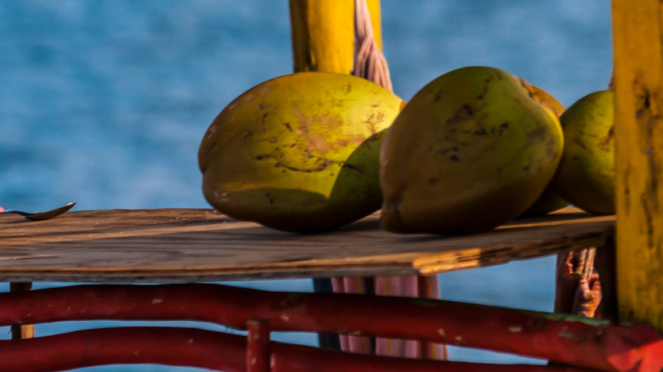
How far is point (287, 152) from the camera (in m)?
5.25
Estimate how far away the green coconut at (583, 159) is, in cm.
519.2
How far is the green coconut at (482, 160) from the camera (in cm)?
513.1
